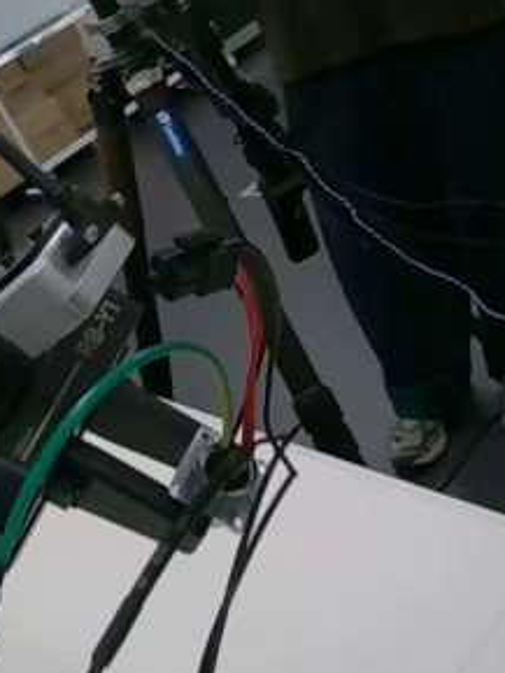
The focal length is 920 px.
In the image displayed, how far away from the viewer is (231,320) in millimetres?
2825

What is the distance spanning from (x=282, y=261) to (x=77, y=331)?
2.726m

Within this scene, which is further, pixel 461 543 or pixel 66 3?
pixel 66 3

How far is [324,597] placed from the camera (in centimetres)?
62.8

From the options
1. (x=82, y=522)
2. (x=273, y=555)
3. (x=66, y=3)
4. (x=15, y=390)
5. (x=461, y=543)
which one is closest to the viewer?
(x=15, y=390)

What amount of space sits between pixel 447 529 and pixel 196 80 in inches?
24.10

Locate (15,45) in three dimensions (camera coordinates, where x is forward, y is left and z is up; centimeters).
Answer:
(463.6, 123.8, 151.9)

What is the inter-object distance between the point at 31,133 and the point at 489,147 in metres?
3.991

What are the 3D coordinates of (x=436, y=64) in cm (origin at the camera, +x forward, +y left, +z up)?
(141.8, -28.7, 42.7)

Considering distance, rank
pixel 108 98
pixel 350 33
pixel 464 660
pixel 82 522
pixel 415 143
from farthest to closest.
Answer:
pixel 415 143
pixel 350 33
pixel 108 98
pixel 82 522
pixel 464 660

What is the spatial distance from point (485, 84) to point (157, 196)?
2788 millimetres

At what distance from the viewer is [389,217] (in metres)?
1.618

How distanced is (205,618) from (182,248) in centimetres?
48.4

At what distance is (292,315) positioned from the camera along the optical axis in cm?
269.3

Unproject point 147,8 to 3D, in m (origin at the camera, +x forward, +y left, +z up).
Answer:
(0.990, 0.116, 0.365)

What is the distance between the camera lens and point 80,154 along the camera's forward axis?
206.20 inches

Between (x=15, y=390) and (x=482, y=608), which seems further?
(x=482, y=608)

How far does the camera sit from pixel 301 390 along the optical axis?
110.3 cm

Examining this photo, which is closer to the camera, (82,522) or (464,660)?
(464,660)

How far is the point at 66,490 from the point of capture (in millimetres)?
342

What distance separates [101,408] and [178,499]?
4.8 cm

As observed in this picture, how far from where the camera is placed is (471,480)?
1.768 m

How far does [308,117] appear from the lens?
155.3cm
